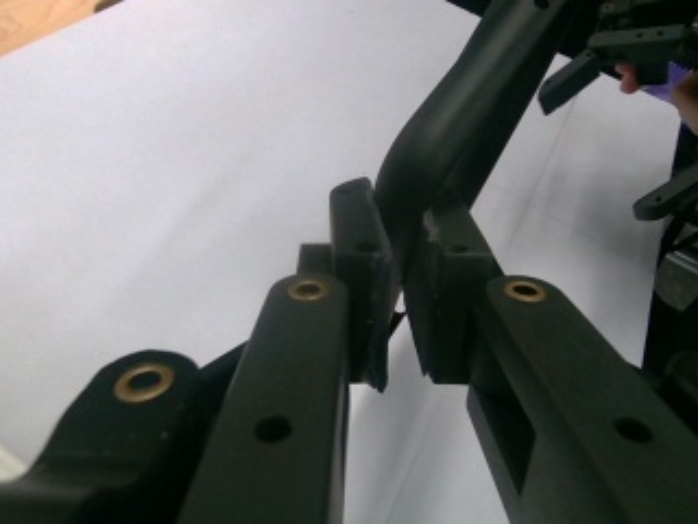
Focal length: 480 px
Query: Which is more close to camera, pixel (149, 70) or pixel (352, 291)?
Result: pixel (352, 291)
Query: Estimate how far from the lens pixel (286, 234) is. Round it. Say it as you would aloud.
Result: thirty-one centimetres
Query: What is the distance between the camera and pixel (548, 263)? Round it. Say it as you would aloud.
Result: thirty-four centimetres
Query: camera to pixel (151, 110) distance pls
Round it. Say it as you would aloud.
Result: thirty-five centimetres
Query: How far away from the viewer does pixel (267, 171) sit? Round it. Say it as you would aloud.
Result: thirty-four centimetres
Query: Would you say pixel (31, 418) sits under 40 centimetres away from the camera?
Result: yes
